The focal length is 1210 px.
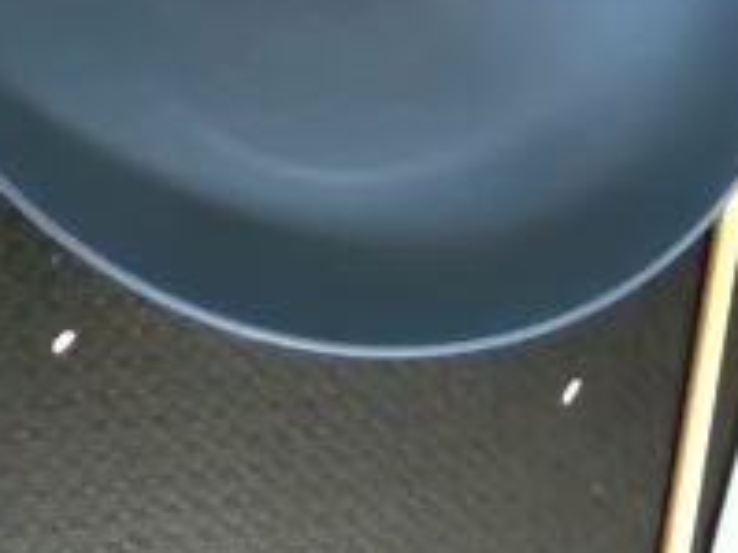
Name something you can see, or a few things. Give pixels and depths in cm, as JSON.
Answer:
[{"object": "plate", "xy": [313, 9], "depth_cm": 28.9}]

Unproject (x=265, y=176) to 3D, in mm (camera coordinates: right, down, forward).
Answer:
(-23, -22, 282)

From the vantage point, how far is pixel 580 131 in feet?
0.96

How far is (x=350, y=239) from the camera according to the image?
28.0cm

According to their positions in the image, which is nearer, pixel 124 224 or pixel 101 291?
pixel 124 224

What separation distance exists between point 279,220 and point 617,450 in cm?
10.1

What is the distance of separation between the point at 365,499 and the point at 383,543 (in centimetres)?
1.1

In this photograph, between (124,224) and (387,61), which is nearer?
(124,224)

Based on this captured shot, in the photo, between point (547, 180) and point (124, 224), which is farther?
point (547, 180)

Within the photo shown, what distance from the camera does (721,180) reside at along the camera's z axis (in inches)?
10.26

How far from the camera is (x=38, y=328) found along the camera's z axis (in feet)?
0.88

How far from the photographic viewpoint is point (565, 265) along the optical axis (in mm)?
264

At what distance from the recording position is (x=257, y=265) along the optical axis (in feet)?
0.86

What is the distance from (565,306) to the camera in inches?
9.79

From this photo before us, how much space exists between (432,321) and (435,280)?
20mm

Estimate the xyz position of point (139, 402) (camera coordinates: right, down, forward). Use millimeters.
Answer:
(-50, 28, 272)

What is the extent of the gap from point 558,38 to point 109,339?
0.13 m

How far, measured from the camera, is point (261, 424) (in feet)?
0.91
